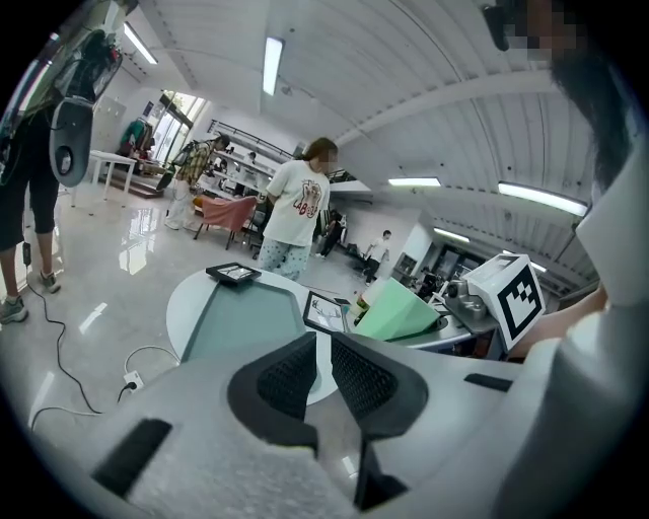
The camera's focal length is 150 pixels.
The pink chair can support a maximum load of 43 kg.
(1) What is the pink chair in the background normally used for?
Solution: Sitting on.
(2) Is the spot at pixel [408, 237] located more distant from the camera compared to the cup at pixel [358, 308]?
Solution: yes
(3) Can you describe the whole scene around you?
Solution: I'm in a bright indoor room with a shiny floor, a white ceiling and long ceiling lights, with several people standing around. In front of my gripper is a round white table with a grey-green surface or tray on it, and a light green object is nearby. On the right, someone is close to a white cube with a black-and-white square marker.
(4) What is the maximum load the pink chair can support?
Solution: 43 kg.
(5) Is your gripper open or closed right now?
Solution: My gripper is open.
